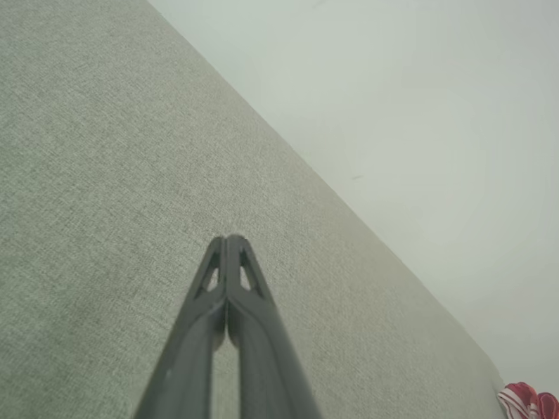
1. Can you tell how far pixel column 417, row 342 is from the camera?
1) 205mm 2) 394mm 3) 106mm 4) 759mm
2
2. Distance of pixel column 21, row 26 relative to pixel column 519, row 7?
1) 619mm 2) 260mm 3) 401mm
1
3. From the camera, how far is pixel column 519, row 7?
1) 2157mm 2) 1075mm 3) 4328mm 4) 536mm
4
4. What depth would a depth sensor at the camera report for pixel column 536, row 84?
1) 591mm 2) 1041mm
1
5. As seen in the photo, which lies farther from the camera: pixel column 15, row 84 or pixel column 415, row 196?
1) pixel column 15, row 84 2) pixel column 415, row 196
2
